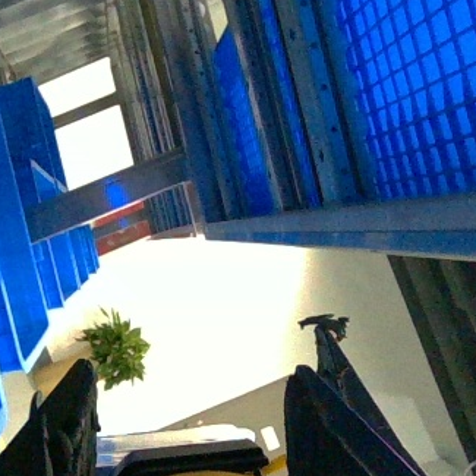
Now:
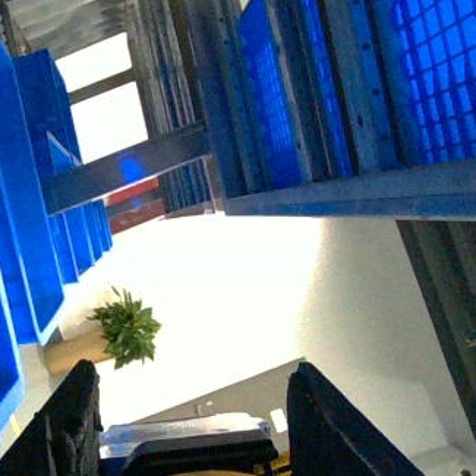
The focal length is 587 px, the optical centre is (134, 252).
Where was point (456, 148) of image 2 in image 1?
[409, 182]
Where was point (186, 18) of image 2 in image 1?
[163, 49]
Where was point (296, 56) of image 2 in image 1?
[264, 91]
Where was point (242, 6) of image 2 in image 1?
[216, 39]
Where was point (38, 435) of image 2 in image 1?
on the gripper
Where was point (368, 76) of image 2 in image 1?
[328, 114]
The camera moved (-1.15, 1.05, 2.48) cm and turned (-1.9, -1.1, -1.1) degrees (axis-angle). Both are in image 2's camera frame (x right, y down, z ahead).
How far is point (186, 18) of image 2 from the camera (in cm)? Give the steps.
Same point in image 1: (163, 49)
Lens distortion: small
With the camera's turn undone = (163, 49) rotated by (1.9, 1.1, 1.1) degrees = (179, 27)
Disparity in y = 27 - 18 = 9 px, too small to triangulate
Depth by eye ~ 99.4 cm
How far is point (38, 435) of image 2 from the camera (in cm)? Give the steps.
Same point in image 1: it moves with the camera, so can't triangulate
Depth by eye ~ 7.8 cm
